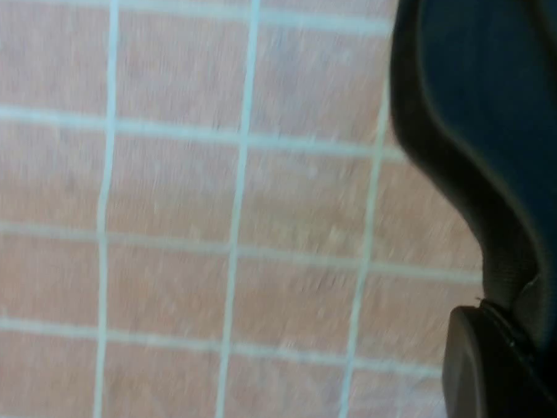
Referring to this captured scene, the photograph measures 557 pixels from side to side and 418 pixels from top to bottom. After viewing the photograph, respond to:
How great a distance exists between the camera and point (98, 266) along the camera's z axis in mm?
209

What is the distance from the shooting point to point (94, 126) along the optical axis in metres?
0.199

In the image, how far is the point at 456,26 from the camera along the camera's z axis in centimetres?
18.7

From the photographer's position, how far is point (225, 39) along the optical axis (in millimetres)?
190

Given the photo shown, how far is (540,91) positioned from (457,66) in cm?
3.0

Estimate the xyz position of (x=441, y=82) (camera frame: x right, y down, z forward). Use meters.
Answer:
(0.055, -0.043, 0.189)

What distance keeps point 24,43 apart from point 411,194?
144 millimetres

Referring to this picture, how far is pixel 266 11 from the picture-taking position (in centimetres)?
18.8

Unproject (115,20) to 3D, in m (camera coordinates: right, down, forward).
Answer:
(-0.055, -0.064, 0.191)

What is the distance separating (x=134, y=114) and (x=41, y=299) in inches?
3.12

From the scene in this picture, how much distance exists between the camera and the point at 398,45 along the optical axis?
0.188 metres

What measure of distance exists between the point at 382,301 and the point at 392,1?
105 millimetres

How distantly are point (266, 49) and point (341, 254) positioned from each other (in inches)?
3.04

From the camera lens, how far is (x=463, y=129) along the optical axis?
0.190 meters

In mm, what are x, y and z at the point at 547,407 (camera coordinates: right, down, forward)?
(41, 31, 85)

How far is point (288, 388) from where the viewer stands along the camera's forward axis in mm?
214

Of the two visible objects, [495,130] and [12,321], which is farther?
[12,321]

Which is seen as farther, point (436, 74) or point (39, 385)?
point (39, 385)

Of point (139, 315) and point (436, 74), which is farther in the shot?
point (139, 315)

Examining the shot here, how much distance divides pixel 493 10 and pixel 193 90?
0.344 feet

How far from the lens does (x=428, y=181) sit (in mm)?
197
